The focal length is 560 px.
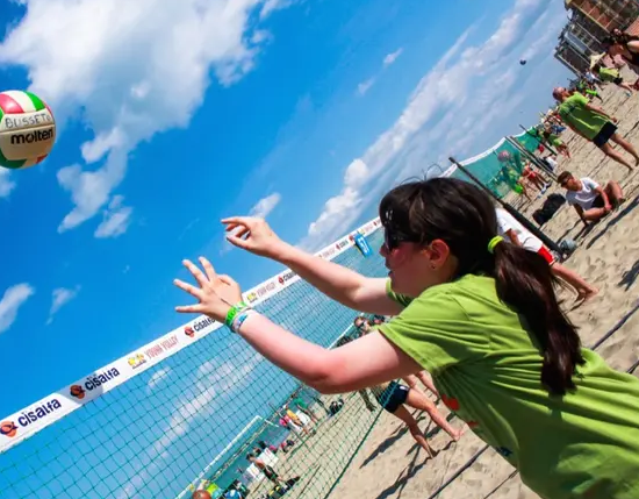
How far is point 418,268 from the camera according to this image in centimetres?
163

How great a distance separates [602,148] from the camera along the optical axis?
8.96 meters

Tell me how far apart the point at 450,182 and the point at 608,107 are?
23.7 m

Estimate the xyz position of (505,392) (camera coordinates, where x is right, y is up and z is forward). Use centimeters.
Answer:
(47, -36, 142)

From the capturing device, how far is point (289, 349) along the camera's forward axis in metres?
1.51

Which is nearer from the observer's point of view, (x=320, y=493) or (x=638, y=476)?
(x=638, y=476)

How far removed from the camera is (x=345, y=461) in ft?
32.9

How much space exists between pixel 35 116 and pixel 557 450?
522cm

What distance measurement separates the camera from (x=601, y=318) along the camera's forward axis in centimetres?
503

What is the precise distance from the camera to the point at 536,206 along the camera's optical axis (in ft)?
56.7

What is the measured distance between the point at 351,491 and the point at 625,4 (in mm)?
66875

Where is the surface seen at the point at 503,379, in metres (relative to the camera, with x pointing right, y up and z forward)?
(0.47, -0.33, 1.42)

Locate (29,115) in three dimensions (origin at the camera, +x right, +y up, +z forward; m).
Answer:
(-2.66, 1.23, 5.07)

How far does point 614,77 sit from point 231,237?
10.6m

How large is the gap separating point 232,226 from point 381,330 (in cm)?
96

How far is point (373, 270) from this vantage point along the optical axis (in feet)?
49.6

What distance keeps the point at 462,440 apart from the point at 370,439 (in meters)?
4.32

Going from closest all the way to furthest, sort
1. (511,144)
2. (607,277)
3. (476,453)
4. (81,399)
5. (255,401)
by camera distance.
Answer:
(81,399), (476,453), (607,277), (255,401), (511,144)

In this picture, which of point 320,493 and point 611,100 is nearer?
point 320,493

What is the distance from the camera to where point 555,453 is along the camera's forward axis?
139cm

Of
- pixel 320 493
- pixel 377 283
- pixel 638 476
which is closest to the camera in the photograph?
pixel 638 476

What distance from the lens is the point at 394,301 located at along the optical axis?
2.13m

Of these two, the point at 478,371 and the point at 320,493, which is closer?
the point at 478,371
